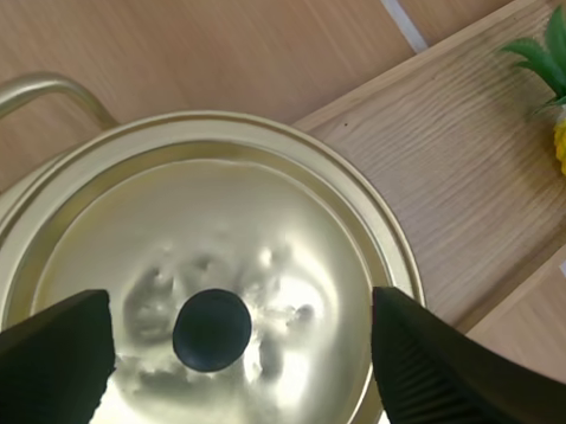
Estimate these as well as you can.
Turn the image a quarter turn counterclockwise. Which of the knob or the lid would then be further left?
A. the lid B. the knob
A
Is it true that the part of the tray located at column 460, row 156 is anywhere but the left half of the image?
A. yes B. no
A
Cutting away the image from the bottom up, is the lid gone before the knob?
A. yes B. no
B
